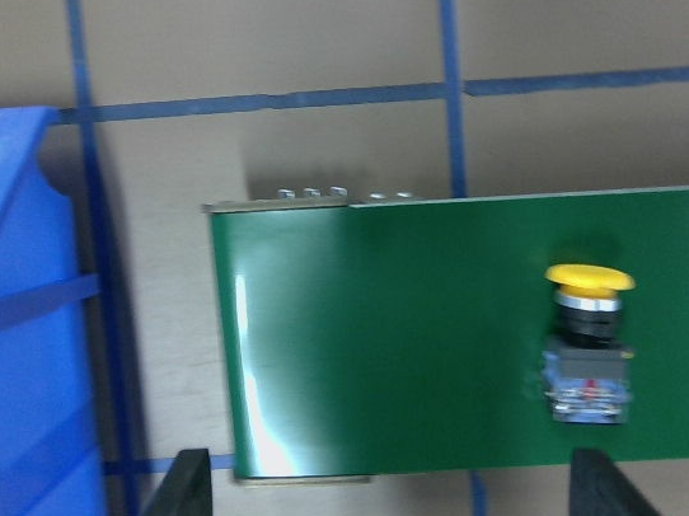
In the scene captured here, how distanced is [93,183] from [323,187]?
15.2 cm

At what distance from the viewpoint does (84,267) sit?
39.6 centimetres

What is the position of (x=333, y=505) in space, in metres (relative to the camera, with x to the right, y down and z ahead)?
(-0.007, 0.171, 0.410)

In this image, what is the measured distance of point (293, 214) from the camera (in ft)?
1.049

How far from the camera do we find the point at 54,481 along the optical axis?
346 mm

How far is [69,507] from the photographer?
1.184 ft

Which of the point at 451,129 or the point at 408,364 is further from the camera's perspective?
the point at 451,129

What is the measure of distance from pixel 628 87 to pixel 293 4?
0.728 feet

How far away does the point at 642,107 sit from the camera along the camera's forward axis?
376 mm

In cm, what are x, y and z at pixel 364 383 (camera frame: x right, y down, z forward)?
(1.1, 7.0, 33.0)

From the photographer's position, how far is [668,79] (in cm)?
37.4

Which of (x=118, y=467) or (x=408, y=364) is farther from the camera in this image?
(x=118, y=467)

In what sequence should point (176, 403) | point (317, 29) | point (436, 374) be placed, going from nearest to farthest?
point (436, 374) < point (317, 29) < point (176, 403)

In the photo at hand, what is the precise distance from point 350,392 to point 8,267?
0.191 meters

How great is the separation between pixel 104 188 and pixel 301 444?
0.210m

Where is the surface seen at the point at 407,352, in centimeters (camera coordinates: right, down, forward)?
(3.5, 5.3, 32.8)

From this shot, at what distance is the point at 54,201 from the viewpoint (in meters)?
0.363

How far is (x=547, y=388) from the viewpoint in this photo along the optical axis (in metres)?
0.326

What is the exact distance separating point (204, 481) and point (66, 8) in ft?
1.156

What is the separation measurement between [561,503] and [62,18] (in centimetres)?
46.4

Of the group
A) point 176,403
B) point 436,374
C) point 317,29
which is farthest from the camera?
point 176,403

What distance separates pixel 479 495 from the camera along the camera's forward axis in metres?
0.407

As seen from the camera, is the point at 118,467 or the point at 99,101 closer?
the point at 99,101
